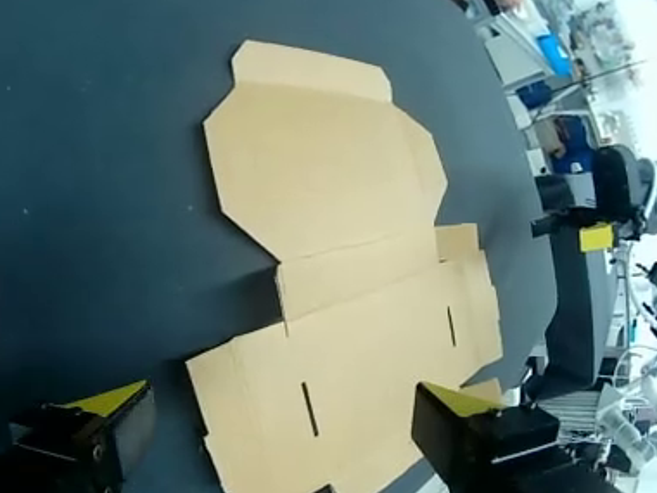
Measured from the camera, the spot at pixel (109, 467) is 6.6 cm away.
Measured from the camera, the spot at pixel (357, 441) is 26.8 cm away.
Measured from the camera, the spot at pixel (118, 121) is 19.2 cm away.
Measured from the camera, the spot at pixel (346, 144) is 31.1 cm away.
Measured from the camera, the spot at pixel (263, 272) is 24.2 cm away.
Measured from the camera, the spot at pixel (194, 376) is 18.5 cm away.
